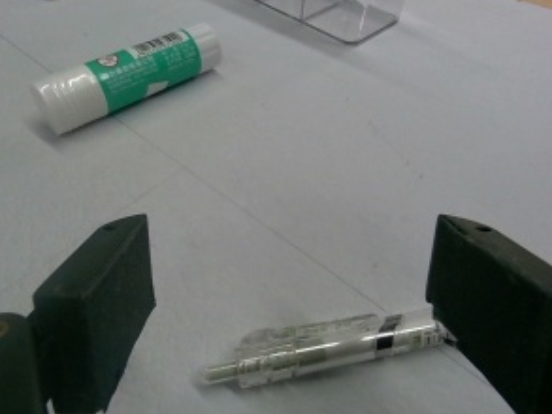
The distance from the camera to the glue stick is 188 mm.
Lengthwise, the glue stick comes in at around 96 mm.
